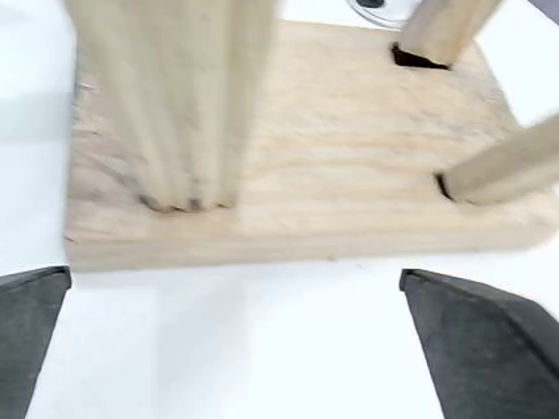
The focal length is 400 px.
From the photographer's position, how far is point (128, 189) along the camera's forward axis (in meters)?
0.15

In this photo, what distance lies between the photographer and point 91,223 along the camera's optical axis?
14.1cm

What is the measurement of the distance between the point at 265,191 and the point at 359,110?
7.3 cm

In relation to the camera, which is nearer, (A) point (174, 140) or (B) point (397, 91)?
(A) point (174, 140)

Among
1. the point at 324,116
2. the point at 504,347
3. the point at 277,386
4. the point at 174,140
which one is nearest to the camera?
the point at 504,347

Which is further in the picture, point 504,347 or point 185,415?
point 185,415

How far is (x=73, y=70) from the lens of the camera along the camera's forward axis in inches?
7.91

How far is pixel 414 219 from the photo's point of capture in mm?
185

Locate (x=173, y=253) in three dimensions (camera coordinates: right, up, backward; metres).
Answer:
(-0.042, -0.017, -0.155)

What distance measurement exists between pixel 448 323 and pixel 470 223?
0.12 metres

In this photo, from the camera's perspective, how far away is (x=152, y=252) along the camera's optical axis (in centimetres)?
15.1

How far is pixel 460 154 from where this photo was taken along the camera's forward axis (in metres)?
0.21

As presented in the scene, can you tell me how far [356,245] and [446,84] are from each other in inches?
4.61

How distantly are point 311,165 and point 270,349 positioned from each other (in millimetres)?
83

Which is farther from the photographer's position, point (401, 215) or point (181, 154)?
point (401, 215)

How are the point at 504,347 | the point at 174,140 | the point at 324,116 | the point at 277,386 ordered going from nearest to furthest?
the point at 504,347
the point at 174,140
the point at 277,386
the point at 324,116

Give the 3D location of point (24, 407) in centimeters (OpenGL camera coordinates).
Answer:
(-5.1, -4.0, -7.2)

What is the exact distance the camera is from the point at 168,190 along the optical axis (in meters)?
0.14

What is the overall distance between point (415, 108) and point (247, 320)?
0.467 ft

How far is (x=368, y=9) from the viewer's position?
306 mm

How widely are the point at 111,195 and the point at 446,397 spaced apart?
0.417 feet

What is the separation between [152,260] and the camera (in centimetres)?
15.6

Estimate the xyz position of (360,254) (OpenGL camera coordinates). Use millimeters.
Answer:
(38, -22, -191)
